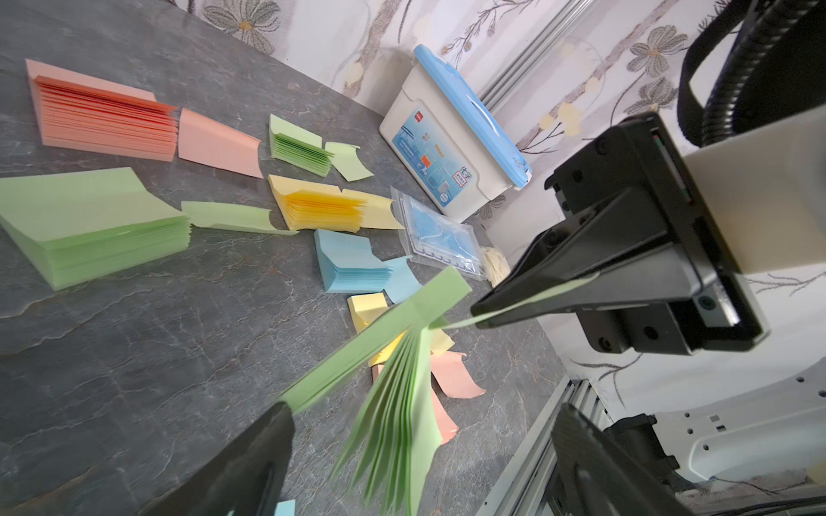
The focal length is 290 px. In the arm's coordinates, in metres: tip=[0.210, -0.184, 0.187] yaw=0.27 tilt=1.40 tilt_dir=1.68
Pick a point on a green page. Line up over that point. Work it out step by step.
Green page: pixel (216, 216)
Where the gripper would land: (398, 428)
Gap right in the image: about -0.108 m
Gap up in the image: about 0.190 m
Image right, in the arm's axes = (cos(yaw), sin(yaw)) = (cos(0.27), sin(0.27)) = (0.964, 0.267)
Image up, in the arm's axes = (-sin(yaw), cos(yaw)) = (-0.267, 0.964)
Move = gap right * image right + gap up * image up = -0.108 * (0.964, 0.267) + 0.190 * (-0.267, 0.964) = (-0.155, 0.154) m
Goal = tip + move = (0.210, -0.184) + (-0.155, 0.154) = (0.055, -0.030) m
Distance to move = sqrt((-0.155)^2 + 0.154^2) = 0.218 m
Lined up before the move (within 0.02 m)? 0.218 >= 0.02, so no
